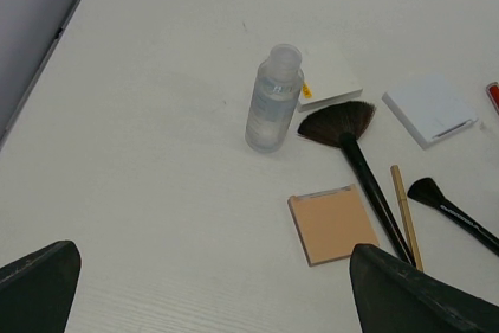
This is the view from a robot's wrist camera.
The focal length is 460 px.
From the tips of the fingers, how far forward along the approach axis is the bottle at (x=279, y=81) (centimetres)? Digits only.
23

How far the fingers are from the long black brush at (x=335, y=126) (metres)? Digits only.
0.35

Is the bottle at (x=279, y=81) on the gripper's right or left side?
right

